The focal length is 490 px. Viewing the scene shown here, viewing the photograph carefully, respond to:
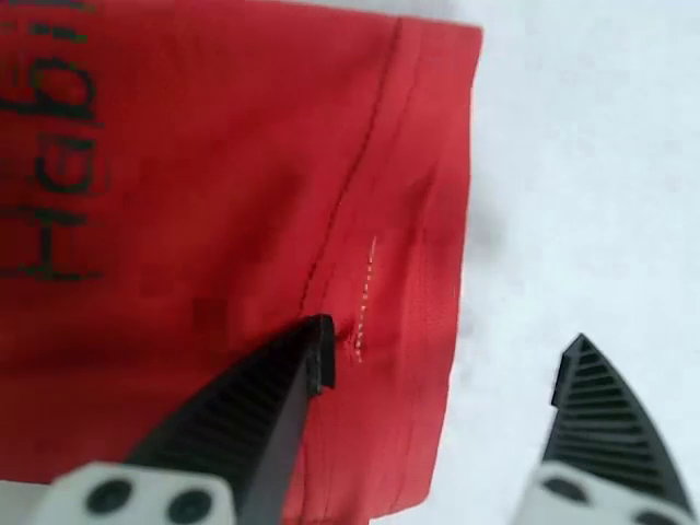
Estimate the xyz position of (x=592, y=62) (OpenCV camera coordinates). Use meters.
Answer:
(0.056, -0.048, 0.119)

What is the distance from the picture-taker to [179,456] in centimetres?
8.3

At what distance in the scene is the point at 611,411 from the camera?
96 mm

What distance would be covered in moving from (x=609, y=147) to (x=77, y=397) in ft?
0.49

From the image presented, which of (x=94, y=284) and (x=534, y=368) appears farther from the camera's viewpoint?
(x=534, y=368)

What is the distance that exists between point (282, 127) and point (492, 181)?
0.187 ft

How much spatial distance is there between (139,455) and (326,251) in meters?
0.06

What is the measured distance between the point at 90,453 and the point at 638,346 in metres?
0.16

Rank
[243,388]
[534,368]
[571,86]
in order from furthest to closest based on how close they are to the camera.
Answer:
[534,368], [571,86], [243,388]

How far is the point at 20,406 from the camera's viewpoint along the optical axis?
4.76 inches

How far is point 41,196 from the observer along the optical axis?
111mm

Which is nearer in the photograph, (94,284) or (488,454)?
(94,284)

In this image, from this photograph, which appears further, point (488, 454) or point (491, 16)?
point (488, 454)

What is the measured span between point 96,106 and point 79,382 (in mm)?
66

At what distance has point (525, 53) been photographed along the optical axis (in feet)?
0.39

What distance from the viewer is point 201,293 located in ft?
0.40

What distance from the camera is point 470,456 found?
0.17 meters

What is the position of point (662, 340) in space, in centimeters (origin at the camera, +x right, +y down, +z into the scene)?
(9.1, 2.4, 15.0)

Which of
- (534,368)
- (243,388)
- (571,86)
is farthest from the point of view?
(534,368)

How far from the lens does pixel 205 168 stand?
11.5 cm

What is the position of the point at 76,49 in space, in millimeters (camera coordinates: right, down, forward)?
(-61, -46, 105)

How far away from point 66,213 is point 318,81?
65 mm

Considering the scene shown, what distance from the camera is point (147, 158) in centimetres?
11.3
